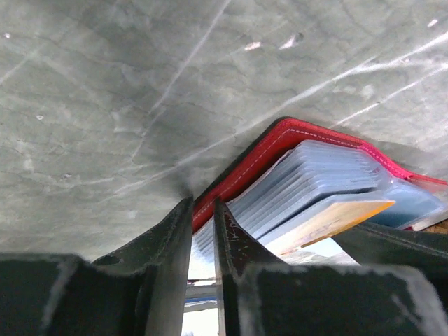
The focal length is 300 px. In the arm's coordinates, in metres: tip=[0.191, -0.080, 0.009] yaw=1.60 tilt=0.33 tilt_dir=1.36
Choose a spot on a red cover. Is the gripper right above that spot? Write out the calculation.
Red cover: pixel (291, 129)
Where the gripper would land: (200, 196)
Offset right in the image ~ 0.037 m
Offset up in the image ~ 0.043 m
Image right, in the arm's axes = (cos(yaw), sin(yaw)) = (cos(1.60), sin(1.60)) = (-0.029, 1.000)
Image up, in the arm's axes = (-sin(yaw), cos(yaw)) = (-1.000, -0.029)
Move = offset right * image right + offset up * image up = 0.037 * (-0.029, 1.000) + 0.043 * (-1.000, -0.029) = (-0.044, 0.036) m
New position = tip + move = (0.191, -0.080) + (-0.044, 0.036) = (0.147, -0.044) m
Length of the move = sqrt((-0.044)**2 + 0.036**2) = 0.057 m
Lined up (within 0.02 m)? 0.057 >= 0.02, so no
